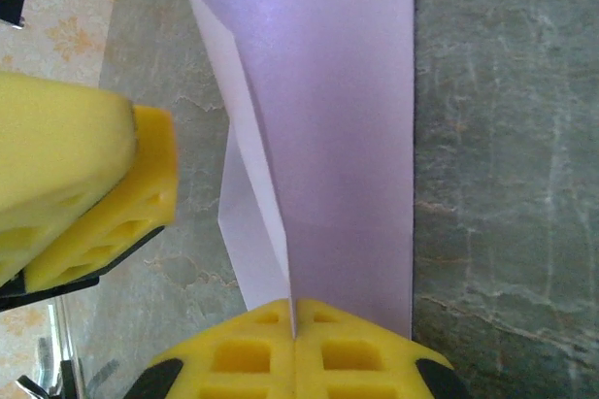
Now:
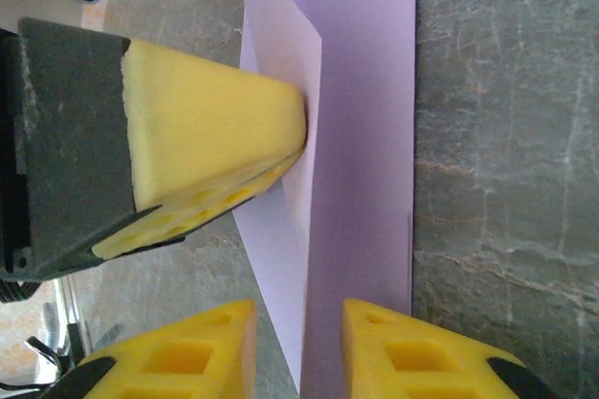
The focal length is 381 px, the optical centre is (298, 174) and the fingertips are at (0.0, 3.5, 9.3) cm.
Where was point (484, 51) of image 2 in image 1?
[462, 88]
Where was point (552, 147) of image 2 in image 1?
[534, 185]
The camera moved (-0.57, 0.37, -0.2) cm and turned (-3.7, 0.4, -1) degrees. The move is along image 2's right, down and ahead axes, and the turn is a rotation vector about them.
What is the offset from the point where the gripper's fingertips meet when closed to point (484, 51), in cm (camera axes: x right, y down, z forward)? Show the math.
In image 1: (462, 88)
Lens distortion: small
With the camera's turn undone = (462, 88) rotated by (3.7, -0.4, 1) degrees = (463, 65)
Parallax in x = 463 - 484 = -21 px
Pixels from centre = 463 - 298 = 165 px
Depth = (focal length * move right - pixels from centre * move ahead) / parallax = (381 * (-0.57) - 165 * (-0.2)) / (-21) = (-217.17 - (-33)) / (-21) = -184.17 / (-21) = 8.8 cm
Right of the camera = (x - centre x) * depth / focal length = (484 - 298) * 8.8 / 381 = 4.3 cm
Down from the camera = (y - centre y) * depth / focal length = (51 - 174) * 8.8 / 381 = -2.8 cm
From the fingertips = (right, down, depth) - fingertips = (4.3, -2.8, 8.8) - (0.0, 3.5, 9.3) = (4.3, -6.3, -0.5) cm
Would the fingertips close on that exact spot? no
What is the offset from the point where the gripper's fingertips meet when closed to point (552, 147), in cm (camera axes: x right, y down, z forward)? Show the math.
In image 1: (534, 185)
Lens distortion: small
With the camera's turn undone = (534, 185) rotated by (3.7, -0.4, 1) degrees = (530, 164)
Parallax in x = 530 - 552 = -22 px
Pixels from centre = 530 - 298 = 232 px
Depth = (focal length * move right - pixels from centre * move ahead) / parallax = (381 * (-0.57) - 232 * (-0.2)) / (-22) = (-217.17 - (-46.4)) / (-22) = -170.77 / (-22) = 7.8 cm
Right of the camera = (x - centre x) * depth / focal length = (552 - 298) * 7.8 / 381 = 5.2 cm
Down from the camera = (y - centre y) * depth / focal length = (147 - 174) * 7.8 / 381 = -0.6 cm
From the fingertips = (right, down, depth) - fingertips = (5.2, -0.6, 7.8) - (0.0, 3.5, 9.3) = (5.2, -4.1, -1.5) cm
Would the fingertips close on that exact spot? no
